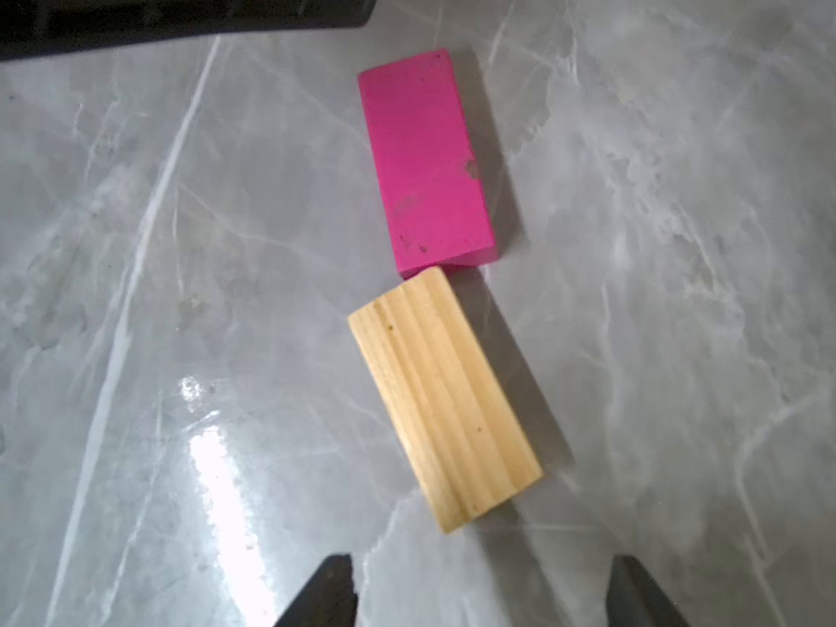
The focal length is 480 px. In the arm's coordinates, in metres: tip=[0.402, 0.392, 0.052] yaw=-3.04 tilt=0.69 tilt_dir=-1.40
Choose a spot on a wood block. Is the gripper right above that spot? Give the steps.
Wood block: at (474, 462)
Spot straight below the gripper: (492, 539)
Error right in the image ≈ -0.004 m
Error up in the image ≈ 0.020 m
Image right, in the arm's axes = (cos(yaw), sin(yaw)) = (cos(-3.04), sin(-3.04)) = (-0.995, -0.101)
Image up, in the arm's axes = (-sin(yaw), cos(yaw)) = (0.101, -0.995)
Move = error right × image right + error up × image up = -0.004 × (-0.995, -0.101) + 0.020 × (0.101, -0.995) = (0.006, -0.019) m
Goal = tip + move = (0.402, 0.392) + (0.006, -0.019) = (0.408, 0.373) m
Distance to move = √(0.006² + (-0.019)²) = 0.01992 m
Lined up (within 0.02 m)? 0.01992 < 0.02, so yes
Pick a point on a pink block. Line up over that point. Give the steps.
Pink block: at (416, 124)
Spot straight below the gripper: (492, 539)
Error right in the image ≈ -0.021 m
Error up in the image ≈ 0.108 m
Image right, in the arm's axes = (cos(yaw), sin(yaw)) = (cos(-3.04), sin(-3.04)) = (-0.995, -0.101)
Image up, in the arm's axes = (-sin(yaw), cos(yaw)) = (0.101, -0.995)
Move = error right × image right + error up × image up = -0.021 × (-0.995, -0.101) + 0.108 × (0.101, -0.995) = (0.032, -0.105) m
Goal = tip + move = (0.402, 0.392) + (0.032, -0.105) = (0.434, 0.287) m
Distance to move = √(0.032² + (-0.105)²) = 0.110 m
Already lined up (within 0.02 m)? 0.110 ≥ 0.02, so no
